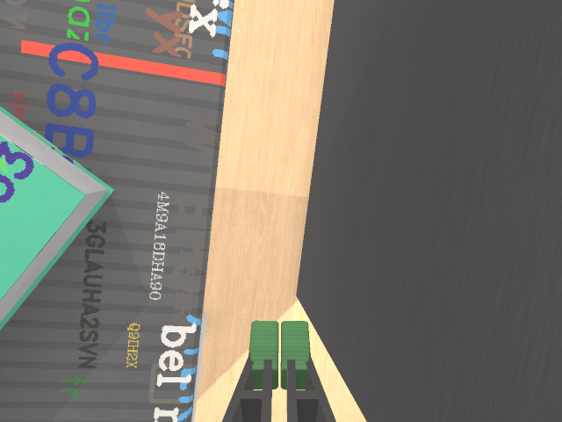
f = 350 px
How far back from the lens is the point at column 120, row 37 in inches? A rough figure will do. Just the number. 6
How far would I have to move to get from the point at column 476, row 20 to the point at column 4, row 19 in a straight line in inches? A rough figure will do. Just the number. 16
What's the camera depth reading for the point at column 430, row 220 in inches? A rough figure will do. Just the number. 16
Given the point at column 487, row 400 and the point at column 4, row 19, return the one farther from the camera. point at column 487, row 400
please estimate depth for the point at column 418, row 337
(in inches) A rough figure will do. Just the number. 16
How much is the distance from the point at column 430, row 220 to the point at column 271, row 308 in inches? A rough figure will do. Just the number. 28
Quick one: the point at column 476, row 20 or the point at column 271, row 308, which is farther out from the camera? point at column 271, row 308
